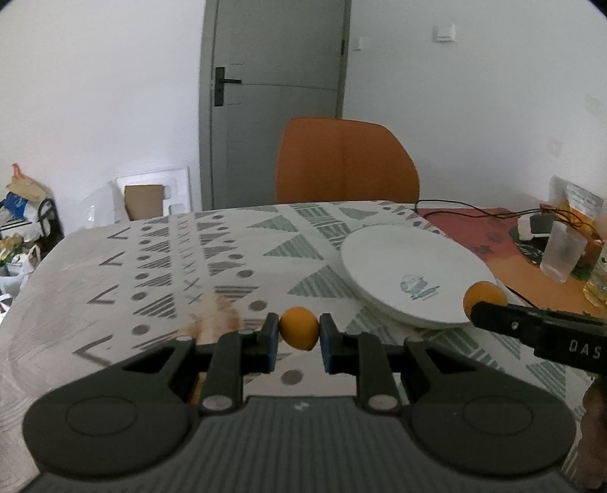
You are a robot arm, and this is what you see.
Estimate how far from the lens the surface at column 192, row 86 is.
128.1 centimetres
Estimate how far from the lens the surface at column 444, row 162 is.
99.5 centimetres
Estimate how far from the lens the surface at column 271, row 177 is.
170.7 centimetres
Estimate how far from the lens the surface at column 72, row 299 is.
25.7 centimetres
Estimate how far from the lens the surface at column 350, row 307 is.
29.5 centimetres
